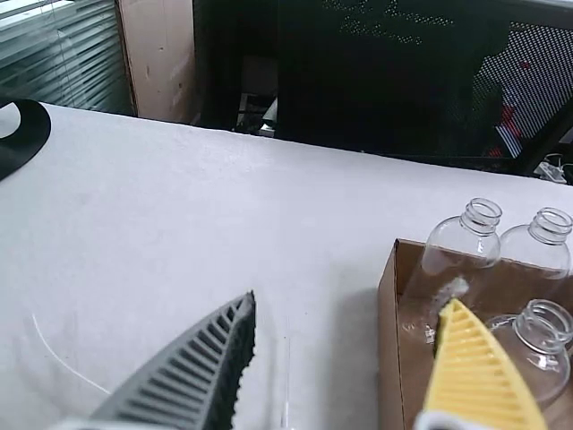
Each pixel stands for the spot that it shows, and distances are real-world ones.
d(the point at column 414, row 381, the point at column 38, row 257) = 34.5 centimetres
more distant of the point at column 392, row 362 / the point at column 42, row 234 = The point at column 42, row 234
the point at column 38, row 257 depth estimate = 37.5 centimetres
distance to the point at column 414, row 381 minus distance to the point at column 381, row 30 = -27.8 centimetres
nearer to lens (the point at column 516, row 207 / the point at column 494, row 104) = The point at column 516, row 207
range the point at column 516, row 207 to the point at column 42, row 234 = 53.1 centimetres
